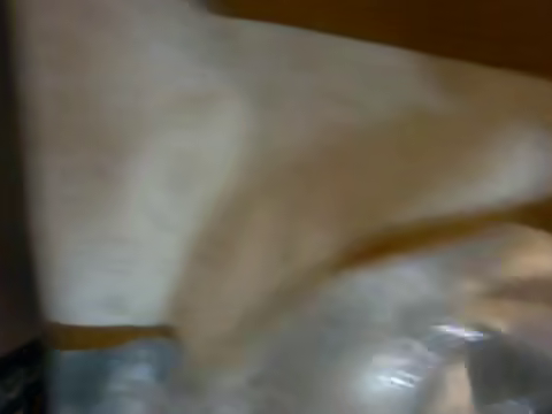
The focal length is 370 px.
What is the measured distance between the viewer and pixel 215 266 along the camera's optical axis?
0.058m

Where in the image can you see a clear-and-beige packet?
(292, 230)

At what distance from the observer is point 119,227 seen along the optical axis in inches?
2.10

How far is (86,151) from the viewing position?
50mm

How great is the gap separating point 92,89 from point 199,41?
0.015 meters

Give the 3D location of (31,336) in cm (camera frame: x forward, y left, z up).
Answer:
(9.4, 6.2, -3.3)

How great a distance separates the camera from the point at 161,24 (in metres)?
0.047

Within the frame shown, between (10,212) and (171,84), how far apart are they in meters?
0.057

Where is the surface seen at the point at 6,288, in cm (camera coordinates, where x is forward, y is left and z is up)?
(8.8, 6.4, -1.9)

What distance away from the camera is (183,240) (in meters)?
0.056

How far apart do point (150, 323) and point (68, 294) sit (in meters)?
0.013

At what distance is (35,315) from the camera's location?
92 millimetres

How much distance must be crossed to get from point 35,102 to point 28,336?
0.237 feet

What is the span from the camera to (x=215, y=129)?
51mm

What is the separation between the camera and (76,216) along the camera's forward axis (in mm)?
52
